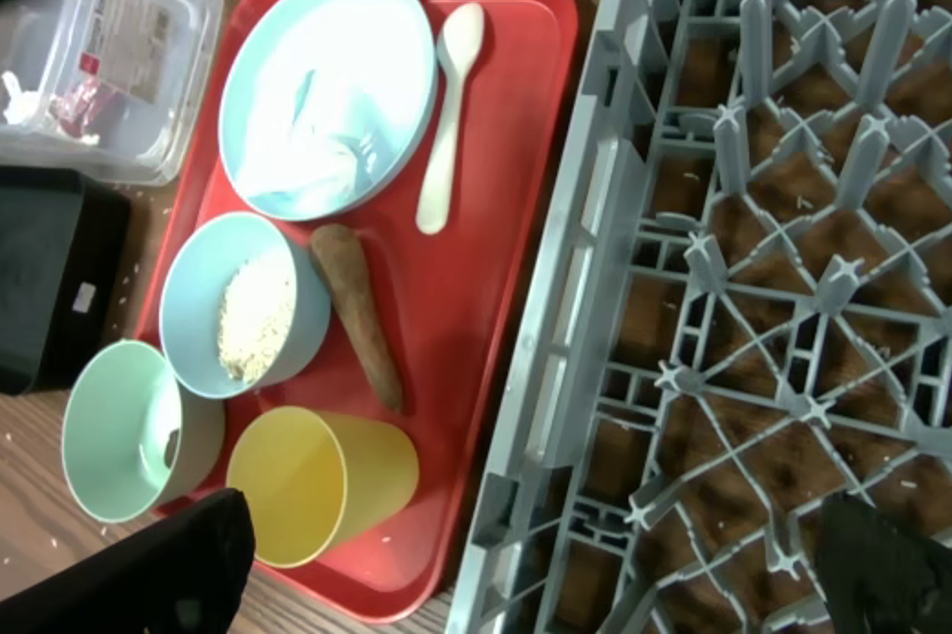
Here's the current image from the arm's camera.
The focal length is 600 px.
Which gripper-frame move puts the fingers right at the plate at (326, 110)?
15.2 centimetres left, then 2.1 centimetres up, then 37.3 centimetres forward
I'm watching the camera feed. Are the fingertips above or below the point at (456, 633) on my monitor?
above
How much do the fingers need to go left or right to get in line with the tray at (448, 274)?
5.4 centimetres left
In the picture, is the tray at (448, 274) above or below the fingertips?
above
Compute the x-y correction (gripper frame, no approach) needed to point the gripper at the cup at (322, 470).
12.5 centimetres left, then 16.3 centimetres down
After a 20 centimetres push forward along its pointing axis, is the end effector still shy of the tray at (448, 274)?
yes
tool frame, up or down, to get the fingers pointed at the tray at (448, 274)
down
